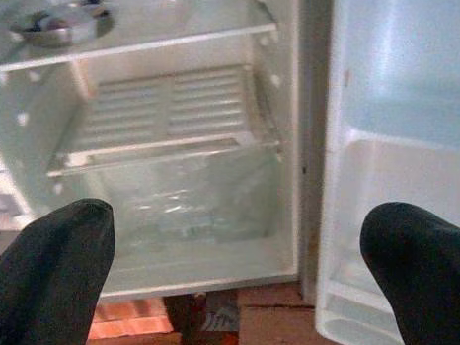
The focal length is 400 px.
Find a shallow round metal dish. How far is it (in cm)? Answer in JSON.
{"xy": [66, 24], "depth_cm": 49.3}
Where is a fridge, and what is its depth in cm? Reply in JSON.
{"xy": [153, 102], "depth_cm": 68.5}
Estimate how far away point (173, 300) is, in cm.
80.5
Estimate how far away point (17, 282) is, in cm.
6.3
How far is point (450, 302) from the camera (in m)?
0.07
